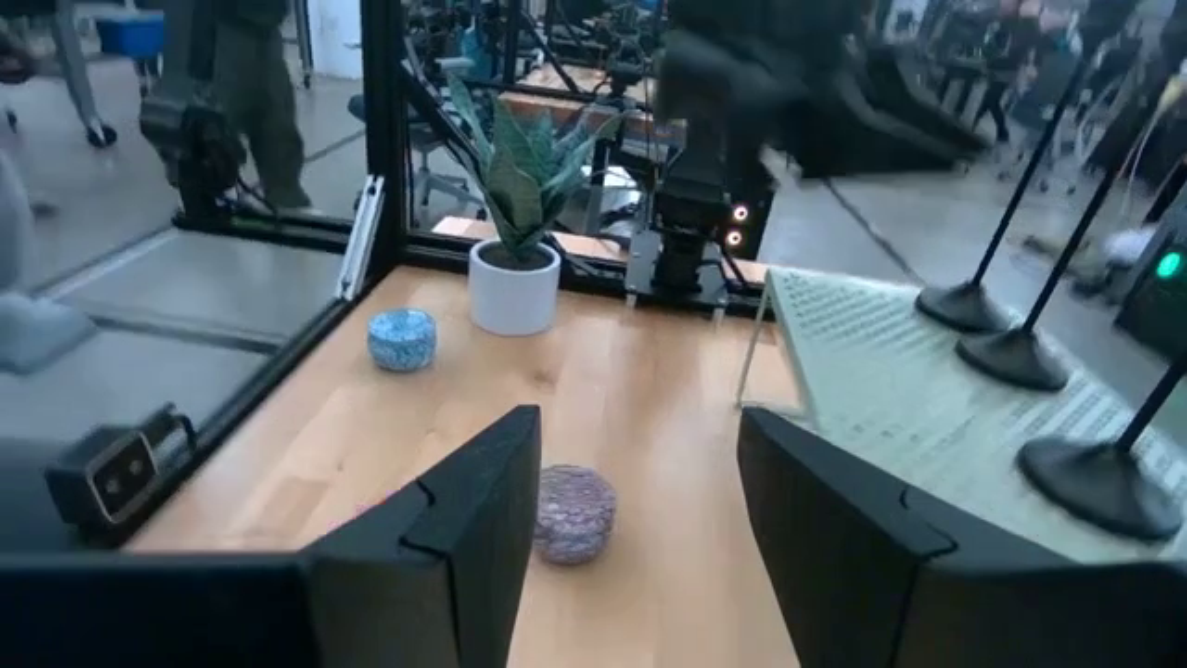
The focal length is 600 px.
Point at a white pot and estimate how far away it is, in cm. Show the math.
Position in the image: (512, 295)
Endpoints: (467, 285), (556, 292)
Apparent size = sqrt((556 - 467)^2 + (292 - 285)^2) = 89 px
True size ≈ 9.3 cm
Distance = focal length * true size / apparent size = 600 * 9.3 / 89 = 62.7 cm
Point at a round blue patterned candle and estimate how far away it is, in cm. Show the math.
Position in the image: (401, 331)
Endpoints: (368, 339), (434, 339)
Apparent size = 434 - 368 = 66 px
True size ≈ 5.8 cm
Distance = focal length * true size / apparent size = 600 * 5.8 / 66 = 52.7 cm
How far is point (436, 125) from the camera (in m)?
0.675
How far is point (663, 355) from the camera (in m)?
0.638
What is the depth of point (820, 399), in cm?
35.4
